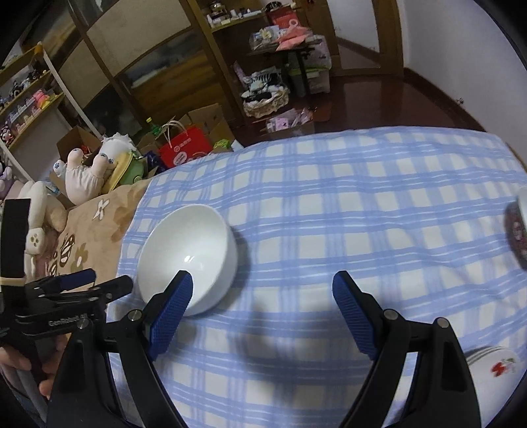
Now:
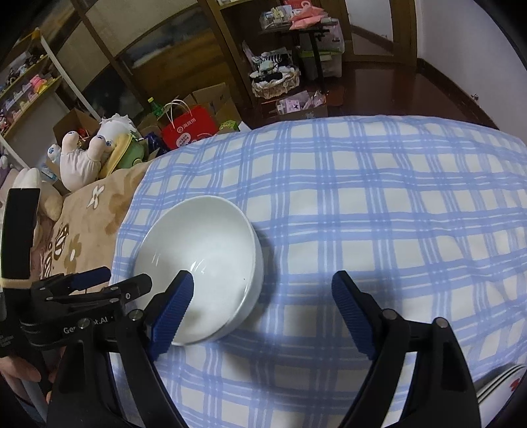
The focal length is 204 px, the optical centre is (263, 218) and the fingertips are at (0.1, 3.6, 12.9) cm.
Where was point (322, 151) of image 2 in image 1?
[289, 166]
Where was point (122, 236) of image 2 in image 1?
[127, 241]
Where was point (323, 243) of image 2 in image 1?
[290, 238]
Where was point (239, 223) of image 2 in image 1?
[221, 226]
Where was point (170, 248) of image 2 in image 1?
[168, 250]
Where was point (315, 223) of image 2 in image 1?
[283, 223]
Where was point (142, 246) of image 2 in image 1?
[144, 249]
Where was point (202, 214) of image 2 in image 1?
[192, 219]
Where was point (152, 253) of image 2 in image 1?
[152, 254]
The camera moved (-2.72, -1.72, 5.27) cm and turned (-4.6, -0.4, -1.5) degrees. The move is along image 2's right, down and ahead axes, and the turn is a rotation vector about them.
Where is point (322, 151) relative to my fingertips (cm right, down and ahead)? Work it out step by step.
Match in image 1: (289, 166)
Lens distortion: too large to triangulate
Estimated depth ≈ 22.6 cm
Right of the camera ≈ 7.1 cm
Down from the camera ≈ -7.9 cm
Offset = (right, down, depth) - fingertips = (7.1, -7.9, 22.6) - (0.1, 3.6, 12.9) = (7.0, -11.5, 9.7) cm
Between the fingers? no
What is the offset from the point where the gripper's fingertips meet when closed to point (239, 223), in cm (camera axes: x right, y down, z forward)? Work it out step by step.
Match in image 1: (221, 226)
Lens distortion: too large to triangulate
Estimated depth ≈ 16.8 cm
Right of the camera = (x - centre x) · depth / focal length = (239 - 263) · 16.8 / 204 = -2.0 cm
Down from the camera = (y - centre y) · depth / focal length = (223 - 218) · 16.8 / 204 = 0.4 cm
Offset = (right, down, depth) - fingertips = (-2.0, 0.4, 16.8) - (0.1, 3.6, 12.9) = (-2.1, -3.2, 3.9) cm
Between the fingers? no
